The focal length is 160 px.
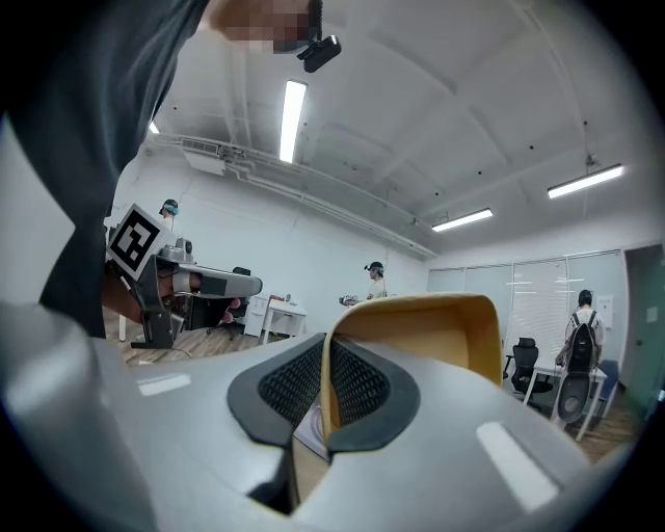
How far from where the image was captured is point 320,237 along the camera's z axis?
3.73 m

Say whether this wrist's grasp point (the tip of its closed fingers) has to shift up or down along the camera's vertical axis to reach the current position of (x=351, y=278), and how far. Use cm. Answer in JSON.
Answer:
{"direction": "down", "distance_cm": 38.8}

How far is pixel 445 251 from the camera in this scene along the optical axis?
428.8 cm

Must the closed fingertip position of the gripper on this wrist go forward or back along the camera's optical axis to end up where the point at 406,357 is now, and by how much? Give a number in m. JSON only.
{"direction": "back", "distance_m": 0.034}

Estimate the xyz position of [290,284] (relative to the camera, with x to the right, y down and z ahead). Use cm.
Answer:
(-93.2, 50.5, 337.8)

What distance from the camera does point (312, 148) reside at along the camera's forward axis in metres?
2.93

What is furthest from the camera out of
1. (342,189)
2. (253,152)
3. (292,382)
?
(342,189)

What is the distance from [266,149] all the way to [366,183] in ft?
8.34

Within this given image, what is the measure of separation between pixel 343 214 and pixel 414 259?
9.319ft

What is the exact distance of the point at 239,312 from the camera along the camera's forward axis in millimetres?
2572

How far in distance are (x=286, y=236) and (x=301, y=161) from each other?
1863mm

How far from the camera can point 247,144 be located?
2677mm

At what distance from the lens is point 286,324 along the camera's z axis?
3.04 m

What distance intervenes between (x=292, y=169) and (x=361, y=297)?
3.47 m

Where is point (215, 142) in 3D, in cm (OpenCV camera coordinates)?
(-217.5, -221.4, 207.0)

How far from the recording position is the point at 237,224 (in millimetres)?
3127

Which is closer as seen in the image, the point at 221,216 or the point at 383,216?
the point at 221,216

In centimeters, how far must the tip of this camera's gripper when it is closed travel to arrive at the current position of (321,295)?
356.4

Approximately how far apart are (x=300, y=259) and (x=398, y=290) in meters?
2.93

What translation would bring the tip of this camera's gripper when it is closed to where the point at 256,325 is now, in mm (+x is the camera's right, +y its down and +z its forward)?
(-1501, 1221, 2674)

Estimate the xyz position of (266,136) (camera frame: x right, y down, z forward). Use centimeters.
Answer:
(-134.1, -254.8, 253.7)

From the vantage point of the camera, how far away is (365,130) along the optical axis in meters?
2.32

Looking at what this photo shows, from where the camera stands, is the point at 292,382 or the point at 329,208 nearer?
the point at 292,382

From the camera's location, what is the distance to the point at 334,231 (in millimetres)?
3860

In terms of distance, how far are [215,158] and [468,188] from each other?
5.58 m

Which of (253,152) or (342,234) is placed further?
(342,234)

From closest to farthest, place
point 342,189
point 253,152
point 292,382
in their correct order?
point 292,382
point 253,152
point 342,189
